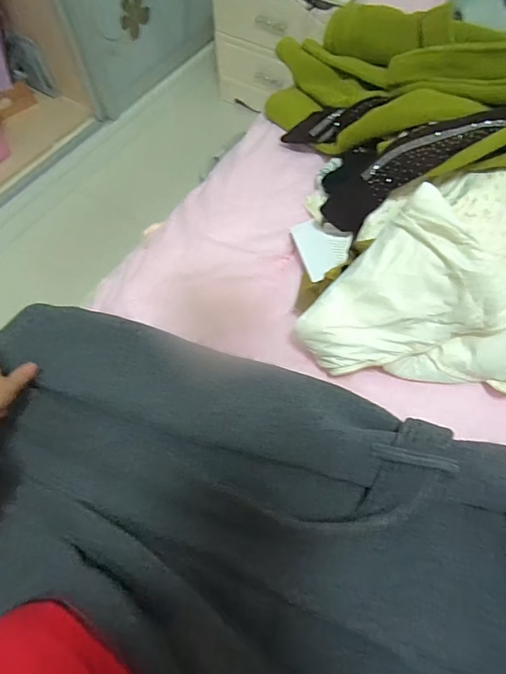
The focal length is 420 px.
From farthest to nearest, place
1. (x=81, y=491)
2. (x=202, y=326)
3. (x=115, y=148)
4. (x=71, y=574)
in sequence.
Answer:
(x=115, y=148), (x=202, y=326), (x=81, y=491), (x=71, y=574)

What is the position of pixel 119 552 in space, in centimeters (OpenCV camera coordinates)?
(-14.1, 22.6, 45.2)

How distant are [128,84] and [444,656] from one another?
160.9cm

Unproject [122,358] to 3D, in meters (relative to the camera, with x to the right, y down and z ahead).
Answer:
(-0.178, 0.029, 0.569)

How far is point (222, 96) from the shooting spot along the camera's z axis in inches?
60.85

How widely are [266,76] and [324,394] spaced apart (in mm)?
1322

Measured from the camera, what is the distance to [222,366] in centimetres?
53.3

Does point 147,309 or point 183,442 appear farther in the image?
point 147,309

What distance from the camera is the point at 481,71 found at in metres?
0.573

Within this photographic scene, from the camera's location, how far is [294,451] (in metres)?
0.481

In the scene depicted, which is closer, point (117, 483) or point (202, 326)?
point (117, 483)

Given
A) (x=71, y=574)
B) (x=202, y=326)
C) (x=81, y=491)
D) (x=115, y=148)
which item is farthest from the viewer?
(x=115, y=148)

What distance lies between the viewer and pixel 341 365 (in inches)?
20.22

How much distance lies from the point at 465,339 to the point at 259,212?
1.240 feet

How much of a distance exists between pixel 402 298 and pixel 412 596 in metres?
0.297

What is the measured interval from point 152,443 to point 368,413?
10.13 inches

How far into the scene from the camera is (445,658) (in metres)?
0.404

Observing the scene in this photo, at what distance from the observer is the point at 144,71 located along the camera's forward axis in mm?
1383

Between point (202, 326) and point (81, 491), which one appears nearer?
point (81, 491)

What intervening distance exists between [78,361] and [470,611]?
519 millimetres

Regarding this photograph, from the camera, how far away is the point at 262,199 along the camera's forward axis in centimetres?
71.0

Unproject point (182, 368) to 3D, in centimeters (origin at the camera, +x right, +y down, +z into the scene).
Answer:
(-9.2, 4.0, 54.8)

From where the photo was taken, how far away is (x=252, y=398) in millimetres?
511
